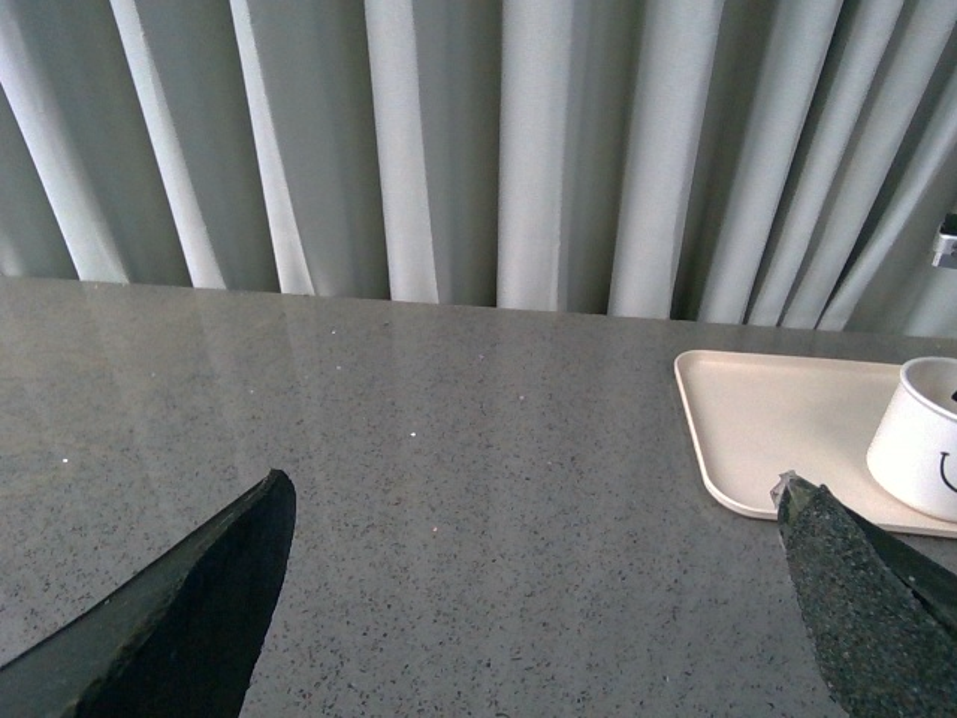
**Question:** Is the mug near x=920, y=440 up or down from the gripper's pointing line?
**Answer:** down

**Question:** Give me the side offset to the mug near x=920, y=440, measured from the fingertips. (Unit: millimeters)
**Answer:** 286 millimeters right

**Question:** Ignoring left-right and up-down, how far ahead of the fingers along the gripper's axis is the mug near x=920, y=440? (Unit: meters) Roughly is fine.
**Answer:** 0.24 meters

